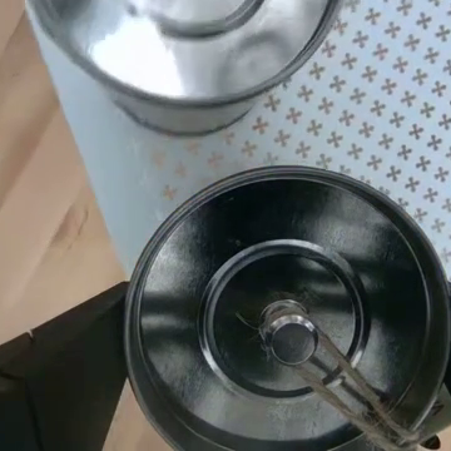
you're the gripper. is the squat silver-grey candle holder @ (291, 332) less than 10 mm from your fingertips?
no
